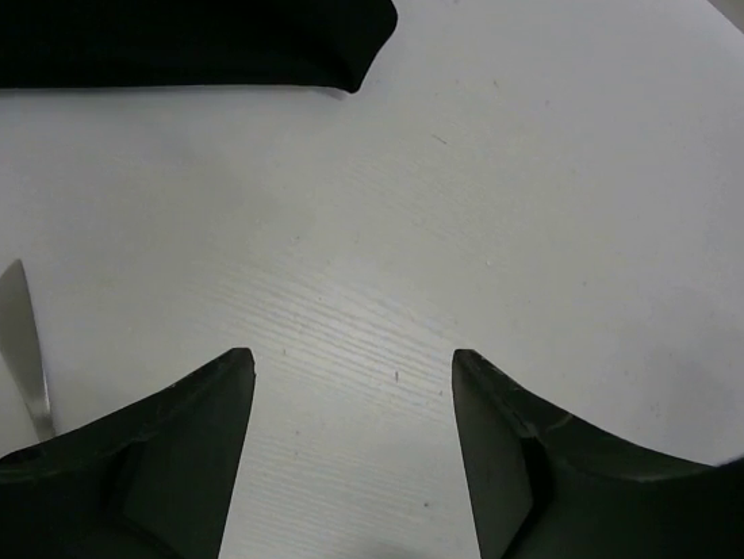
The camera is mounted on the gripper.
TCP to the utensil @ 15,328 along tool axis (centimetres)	5
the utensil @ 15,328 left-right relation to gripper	left
